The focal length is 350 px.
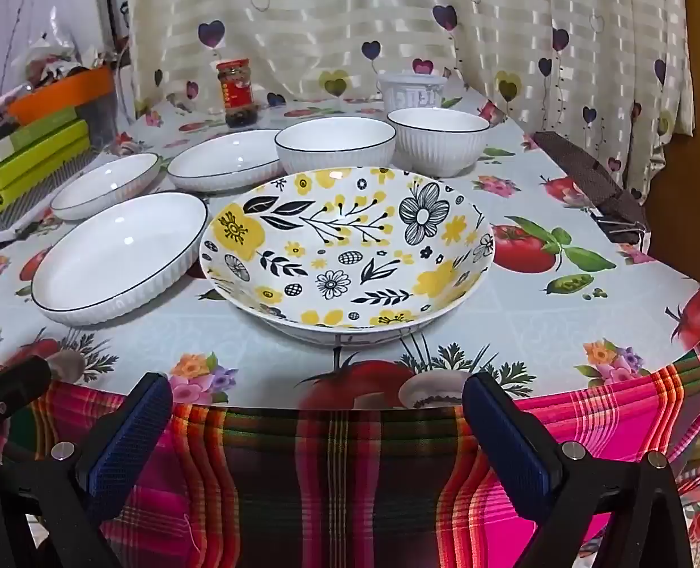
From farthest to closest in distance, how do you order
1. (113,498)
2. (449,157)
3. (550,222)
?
1. (449,157)
2. (550,222)
3. (113,498)

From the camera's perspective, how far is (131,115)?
718 mm

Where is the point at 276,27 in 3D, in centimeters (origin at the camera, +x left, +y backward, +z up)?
(14.5, -59.3, 55.6)

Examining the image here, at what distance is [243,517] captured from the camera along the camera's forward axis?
0.501 feet

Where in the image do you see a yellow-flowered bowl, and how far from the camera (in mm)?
(347, 248), 256 mm

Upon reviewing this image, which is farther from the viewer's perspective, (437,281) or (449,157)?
(449,157)

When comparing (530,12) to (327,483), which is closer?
(327,483)

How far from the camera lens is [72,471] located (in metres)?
0.05

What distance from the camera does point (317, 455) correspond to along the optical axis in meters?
0.15

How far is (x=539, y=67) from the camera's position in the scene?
598 millimetres

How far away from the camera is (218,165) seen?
433 mm

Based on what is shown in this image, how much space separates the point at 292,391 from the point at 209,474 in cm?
6.6

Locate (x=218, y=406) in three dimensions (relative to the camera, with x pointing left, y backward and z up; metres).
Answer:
(0.066, -0.161, -0.063)

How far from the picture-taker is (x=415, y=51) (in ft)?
2.13

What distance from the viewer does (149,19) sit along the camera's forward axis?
1.681 feet

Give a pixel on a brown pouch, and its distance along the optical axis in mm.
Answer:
[588, 173], 633 mm

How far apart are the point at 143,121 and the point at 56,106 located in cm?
23.8

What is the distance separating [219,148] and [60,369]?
1.210 feet

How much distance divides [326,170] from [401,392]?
18.3 cm
